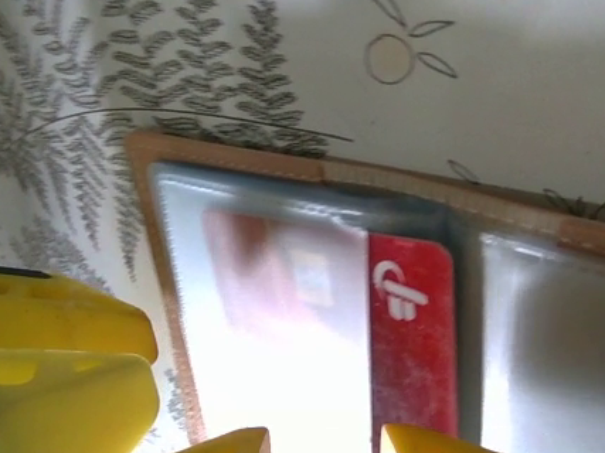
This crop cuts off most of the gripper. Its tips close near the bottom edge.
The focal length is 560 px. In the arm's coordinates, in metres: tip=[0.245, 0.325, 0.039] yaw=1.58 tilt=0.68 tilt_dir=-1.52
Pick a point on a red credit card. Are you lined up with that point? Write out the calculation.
Red credit card: pixel (410, 329)
Where the gripper would land, going straight down: (389, 388)
Gap right in the image ≈ 0.004 m
Gap up in the image ≈ 0.016 m
Image right, in the arm's axes = (cos(yaw), sin(yaw)) = (cos(1.58), sin(1.58)) = (-0.009, 1.000)
Image up, in the arm's axes = (-sin(yaw), cos(yaw)) = (-1.000, -0.009)
Move = gap right × image right + gap up × image up = 0.004 × (-0.009, 1.000) + 0.016 × (-1.000, -0.009) = (-0.016, 0.004) m
New position = tip + move = (0.245, 0.325) + (-0.016, 0.004) = (0.229, 0.329) m
Distance to move = √((-0.016)² + 0.004²) = 0.016 m
Lined up (within 0.02 m)? 0.016 < 0.02, so yes
